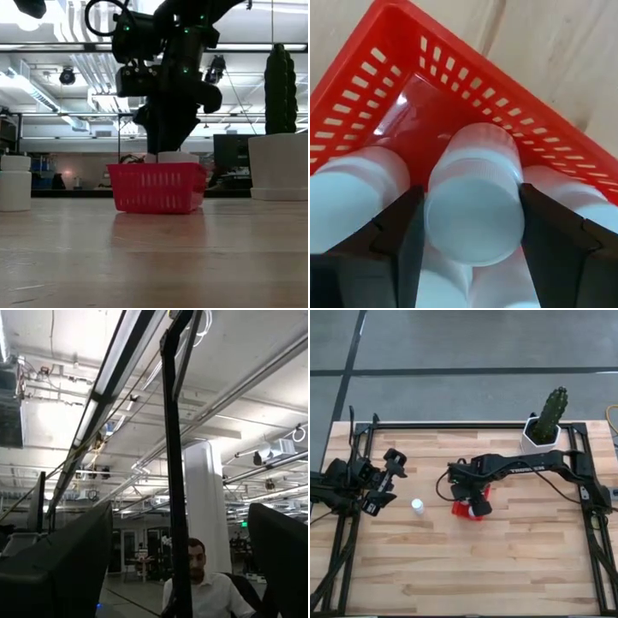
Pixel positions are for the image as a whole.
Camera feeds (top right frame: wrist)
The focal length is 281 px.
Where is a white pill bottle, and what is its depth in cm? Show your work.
Location: (472, 201)
Edge pixels: (426, 195), (518, 195)
Span in the image = 518 - 426 = 92 px
Real span ~ 3.0 cm
Depth = focal length * real span / span in the image = 281 * 3.0 / 92 = 9.2 cm
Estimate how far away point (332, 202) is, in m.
0.101
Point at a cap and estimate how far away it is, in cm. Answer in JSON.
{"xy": [433, 213], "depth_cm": 9.4}
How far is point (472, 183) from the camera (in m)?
0.090
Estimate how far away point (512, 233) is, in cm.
9.2
